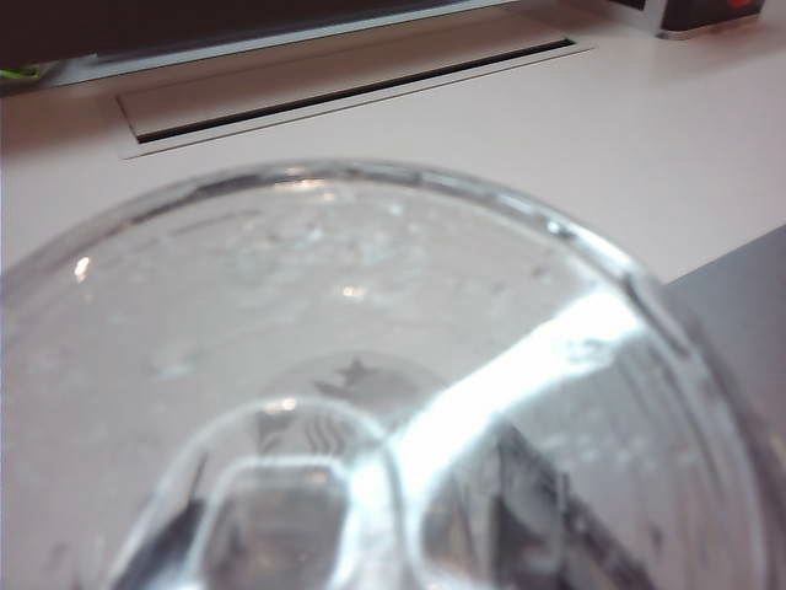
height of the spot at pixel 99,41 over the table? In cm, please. 3 centimetres
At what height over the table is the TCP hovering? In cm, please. 7 centimetres
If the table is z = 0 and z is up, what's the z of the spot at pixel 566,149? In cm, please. 0 centimetres
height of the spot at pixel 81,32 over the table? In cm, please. 4 centimetres
